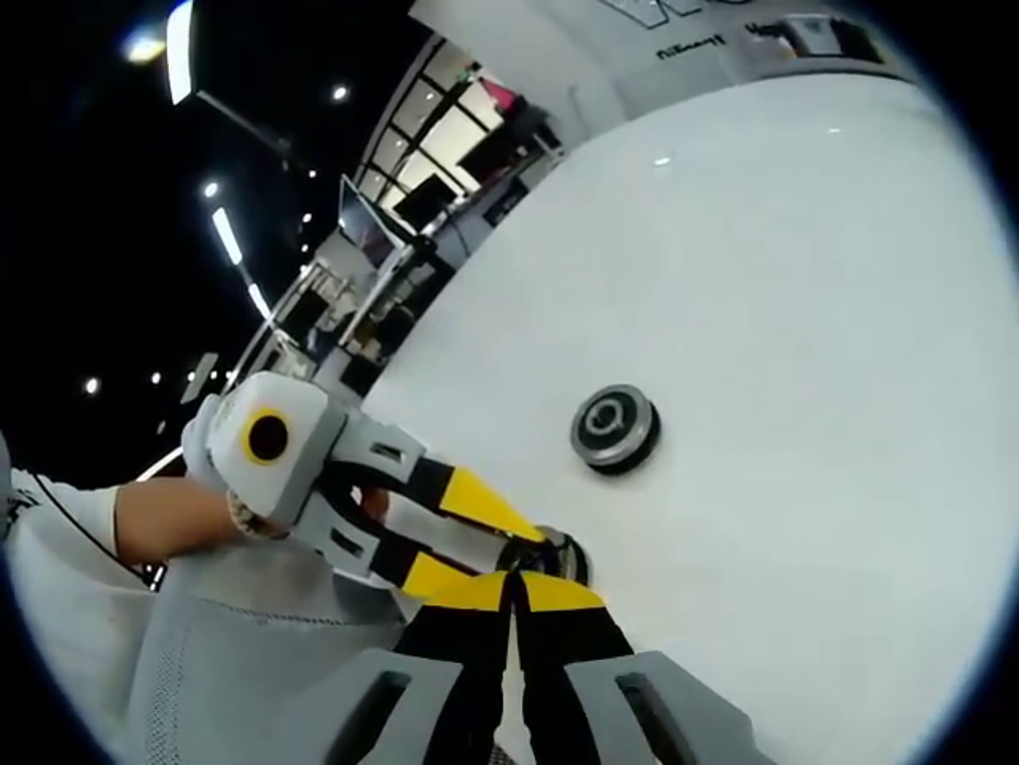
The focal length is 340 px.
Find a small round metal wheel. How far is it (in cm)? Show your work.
Location: (616, 426)
Opposite edges: (585, 461), (647, 399)
Apparent size = sqrt((647 - 585)^2 + (461 - 399)^2) = 88 px
True size: about 4.0 cm
Depth = focal length * true size / apparent size = 340 * 4.0 / 88 = 15.5 cm
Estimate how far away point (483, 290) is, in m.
0.47
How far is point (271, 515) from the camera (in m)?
0.13
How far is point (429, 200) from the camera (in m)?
2.22
